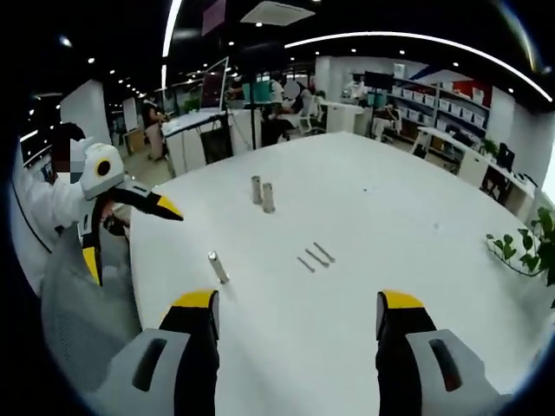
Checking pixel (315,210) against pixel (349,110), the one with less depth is pixel (315,210).
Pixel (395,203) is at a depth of 42.9 centimetres.
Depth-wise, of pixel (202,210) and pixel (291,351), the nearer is pixel (291,351).
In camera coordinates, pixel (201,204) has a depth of 42.9 centimetres.
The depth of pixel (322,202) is 42.8 centimetres.
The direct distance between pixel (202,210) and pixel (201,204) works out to 2.8 centimetres.
